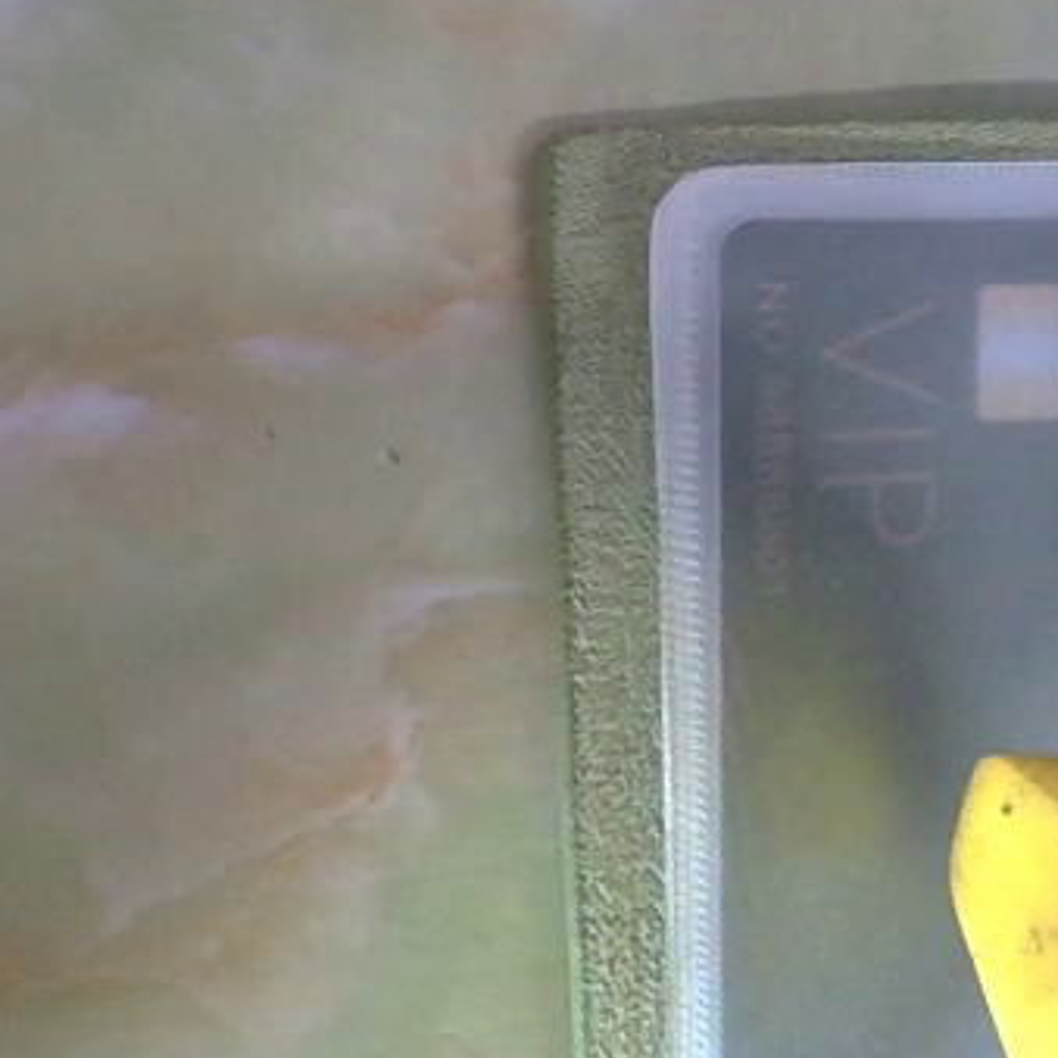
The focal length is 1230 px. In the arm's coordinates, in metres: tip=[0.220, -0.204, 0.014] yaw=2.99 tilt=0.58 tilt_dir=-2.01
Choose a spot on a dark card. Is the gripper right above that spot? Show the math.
Dark card: pixel (1000, 516)
Where the gripper would land: (379, 727)
Error right in the image ≈ 0.055 m
Error up in the image ≈ 0.017 m
Image right, in the arm's axes = (cos(yaw), sin(yaw)) = (cos(2.99), sin(2.99)) = (-0.989, 0.151)
Image up, in the arm's axes = (-sin(yaw), cos(yaw)) = (-0.151, -0.989)
Move = error right × image right + error up × image up = 0.055 × (-0.989, 0.151) + 0.017 × (-0.151, -0.989) = (-0.057, -0.009) m
Target = tip + move = (0.220, -0.204) + (-0.057, -0.009) = (0.163, -0.213) m
Distance to move = √((-0.057)² + (-0.009)²) = 0.058 m
Lined up (within 0.02 m)? 0.058 ≥ 0.02, so no
